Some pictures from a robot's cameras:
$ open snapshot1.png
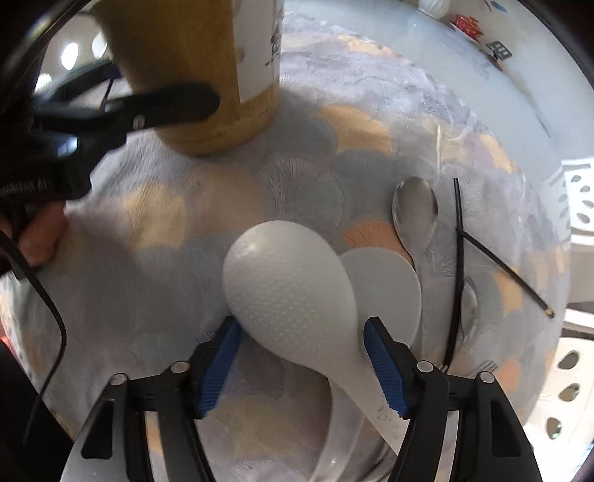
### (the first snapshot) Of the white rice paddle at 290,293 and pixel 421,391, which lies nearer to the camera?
Pixel 421,391.

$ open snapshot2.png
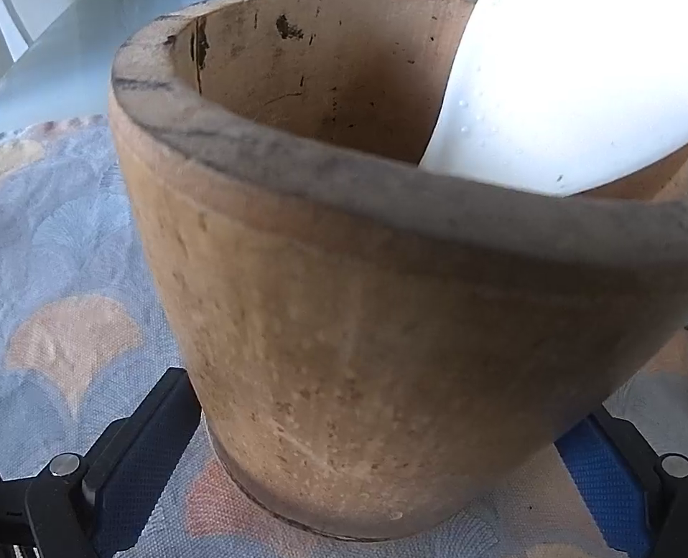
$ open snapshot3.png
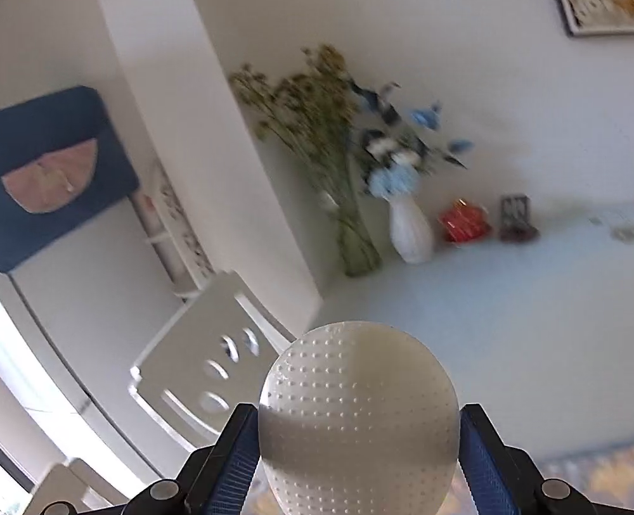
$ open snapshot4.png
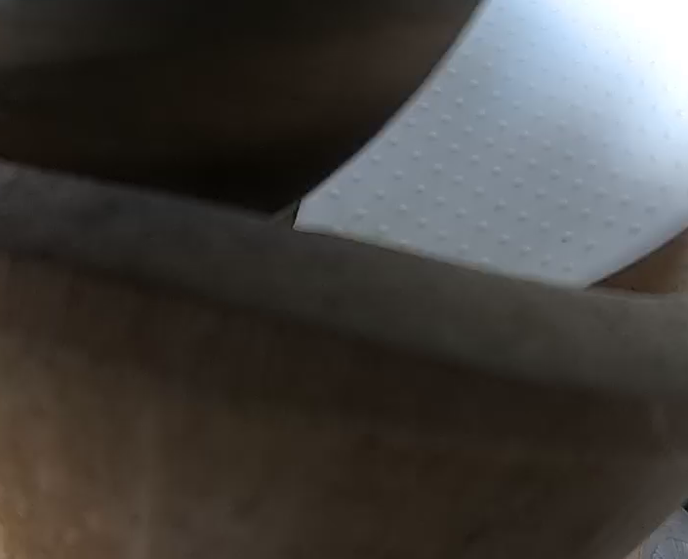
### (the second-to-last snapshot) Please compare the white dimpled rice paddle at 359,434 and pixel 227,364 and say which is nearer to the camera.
The white dimpled rice paddle at 359,434.

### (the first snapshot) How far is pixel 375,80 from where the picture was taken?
0.151 m.

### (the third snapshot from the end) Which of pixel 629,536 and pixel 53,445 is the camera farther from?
Pixel 53,445.

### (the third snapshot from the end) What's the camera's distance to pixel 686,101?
0.046 m.

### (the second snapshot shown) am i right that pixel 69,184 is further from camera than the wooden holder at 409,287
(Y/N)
Y.

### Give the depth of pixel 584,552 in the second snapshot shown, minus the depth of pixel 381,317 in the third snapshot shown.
-0.600 m.

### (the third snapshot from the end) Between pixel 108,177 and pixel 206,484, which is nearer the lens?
Pixel 206,484.

